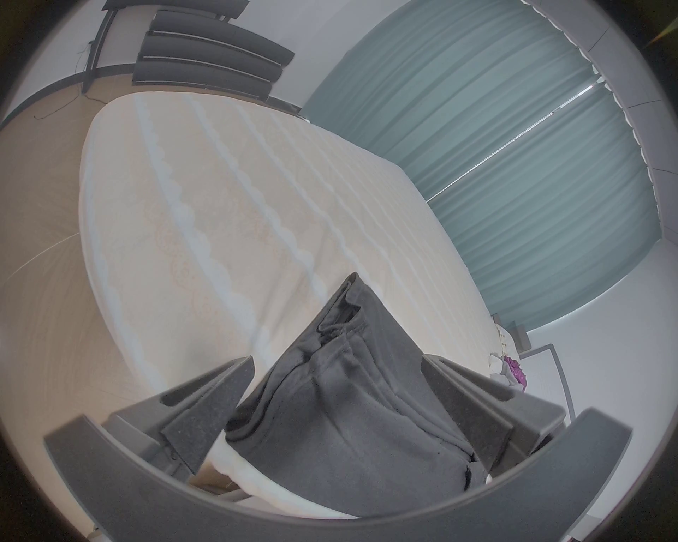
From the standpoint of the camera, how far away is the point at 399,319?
24.8 cm

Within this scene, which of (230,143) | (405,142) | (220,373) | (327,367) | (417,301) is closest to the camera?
(220,373)

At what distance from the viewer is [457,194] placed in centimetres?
130.0

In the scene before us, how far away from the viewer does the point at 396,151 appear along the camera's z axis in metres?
1.435

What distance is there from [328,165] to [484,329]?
0.993 metres

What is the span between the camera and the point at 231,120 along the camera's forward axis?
0.198m

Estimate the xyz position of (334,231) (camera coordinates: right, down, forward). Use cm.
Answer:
(-0.5, -5.2, 23.9)

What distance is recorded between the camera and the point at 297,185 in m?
0.234

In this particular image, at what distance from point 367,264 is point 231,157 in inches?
8.76

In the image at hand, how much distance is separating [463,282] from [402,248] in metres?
0.595

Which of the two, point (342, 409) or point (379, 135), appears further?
point (379, 135)

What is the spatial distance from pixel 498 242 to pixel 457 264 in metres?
0.863

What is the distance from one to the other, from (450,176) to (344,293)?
1655 mm

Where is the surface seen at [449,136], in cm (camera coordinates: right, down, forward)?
(92.4, -112.7, 115.8)

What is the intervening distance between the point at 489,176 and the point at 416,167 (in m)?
0.621

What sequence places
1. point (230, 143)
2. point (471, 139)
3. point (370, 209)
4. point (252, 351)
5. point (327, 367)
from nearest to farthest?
point (252, 351), point (327, 367), point (230, 143), point (370, 209), point (471, 139)

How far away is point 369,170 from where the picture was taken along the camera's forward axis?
21.50 inches

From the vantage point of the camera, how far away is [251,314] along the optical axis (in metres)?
0.122

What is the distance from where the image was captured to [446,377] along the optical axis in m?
0.068

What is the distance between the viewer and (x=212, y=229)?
0.127 metres

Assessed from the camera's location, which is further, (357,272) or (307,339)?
(357,272)

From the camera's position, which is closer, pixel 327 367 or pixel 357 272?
pixel 327 367

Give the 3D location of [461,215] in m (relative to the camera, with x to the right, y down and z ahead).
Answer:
(1.053, -0.475, 1.346)
